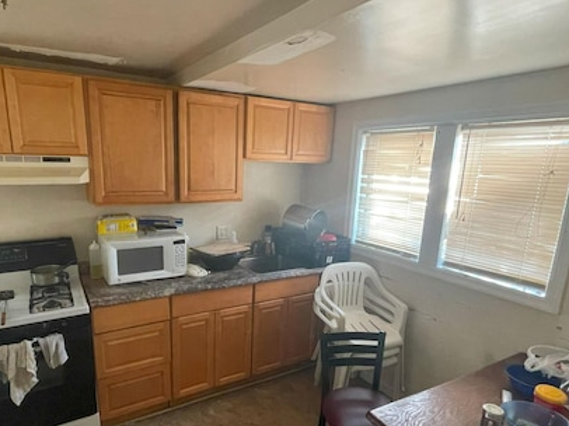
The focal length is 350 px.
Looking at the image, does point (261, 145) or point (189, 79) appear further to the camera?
point (261, 145)

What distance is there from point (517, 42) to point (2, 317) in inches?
107

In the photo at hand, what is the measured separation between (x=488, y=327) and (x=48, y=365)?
2567 millimetres

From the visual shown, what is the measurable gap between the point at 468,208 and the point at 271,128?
5.02 ft

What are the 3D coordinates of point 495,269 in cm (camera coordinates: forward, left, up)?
(223, -125, -36)

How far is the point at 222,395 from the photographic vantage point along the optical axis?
2573 millimetres

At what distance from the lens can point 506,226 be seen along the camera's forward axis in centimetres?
218

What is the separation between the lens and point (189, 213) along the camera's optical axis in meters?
2.93

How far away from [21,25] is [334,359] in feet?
7.47

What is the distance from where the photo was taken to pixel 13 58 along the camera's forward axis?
2.14m

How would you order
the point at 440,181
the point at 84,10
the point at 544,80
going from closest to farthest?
1. the point at 84,10
2. the point at 544,80
3. the point at 440,181

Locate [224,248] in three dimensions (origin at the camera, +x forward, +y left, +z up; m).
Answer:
(2.72, 0.48, -0.29)

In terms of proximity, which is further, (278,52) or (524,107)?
(524,107)

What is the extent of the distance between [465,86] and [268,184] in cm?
169

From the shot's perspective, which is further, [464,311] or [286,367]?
[286,367]

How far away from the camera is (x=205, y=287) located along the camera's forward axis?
92.3 inches

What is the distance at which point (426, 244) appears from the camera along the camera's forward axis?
255cm

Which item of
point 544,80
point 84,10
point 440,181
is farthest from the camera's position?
point 440,181

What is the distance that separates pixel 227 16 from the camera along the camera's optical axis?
1.58 metres

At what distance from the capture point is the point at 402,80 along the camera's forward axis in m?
2.30

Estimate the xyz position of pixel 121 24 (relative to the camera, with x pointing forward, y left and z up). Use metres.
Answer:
(1.63, 0.75, 0.84)

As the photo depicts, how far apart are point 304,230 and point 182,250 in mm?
1052

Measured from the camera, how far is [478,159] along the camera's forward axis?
2.33 metres
